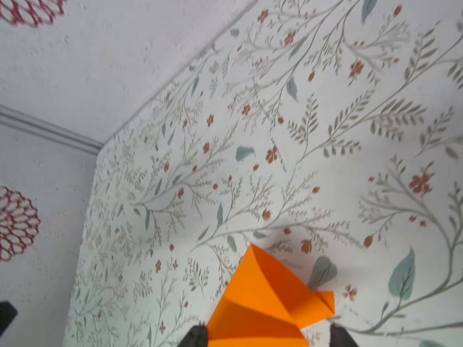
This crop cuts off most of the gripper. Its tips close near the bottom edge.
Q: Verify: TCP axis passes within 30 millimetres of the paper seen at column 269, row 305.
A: No.
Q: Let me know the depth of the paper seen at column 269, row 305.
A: 171 millimetres.
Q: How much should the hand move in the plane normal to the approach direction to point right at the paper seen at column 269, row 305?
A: Right by 2 millimetres, then down by 51 millimetres.
